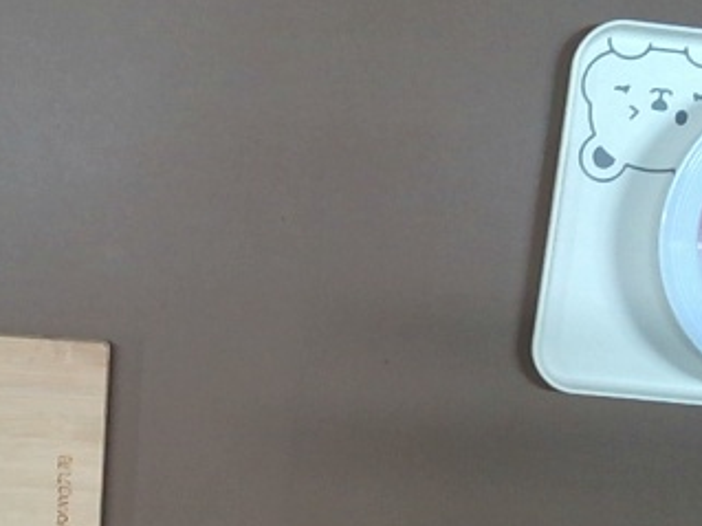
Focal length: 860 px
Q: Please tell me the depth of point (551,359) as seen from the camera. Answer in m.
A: It's 0.649 m away.
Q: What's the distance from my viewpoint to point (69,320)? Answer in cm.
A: Roughly 59.6 cm from the viewpoint.
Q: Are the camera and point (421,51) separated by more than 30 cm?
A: yes
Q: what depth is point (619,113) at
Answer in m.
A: Its depth is about 0.646 m.
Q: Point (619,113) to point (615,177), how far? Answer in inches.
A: My estimate is 1.8 in.
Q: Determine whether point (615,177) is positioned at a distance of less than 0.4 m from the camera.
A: no
